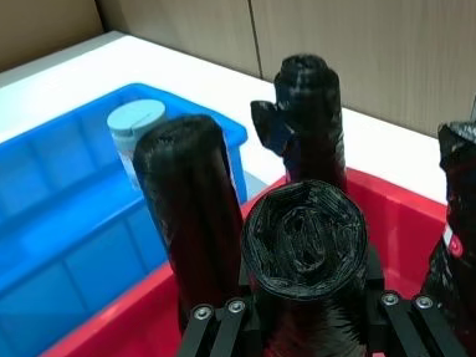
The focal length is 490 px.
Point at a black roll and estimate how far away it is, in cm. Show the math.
Location: (305, 234)
Edge pixels: (250, 277), (365, 269)
Size in the image = sqrt((365 - 250)^2 + (277 - 269)^2) = 115 px
Actual size ≈ 3.1 cm
Distance from the camera = focal length * actual size / size in the image = 490 * 3.1 / 115 = 13.2 cm
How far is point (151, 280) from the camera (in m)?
0.28
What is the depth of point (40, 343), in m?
0.32
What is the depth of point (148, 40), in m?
0.82
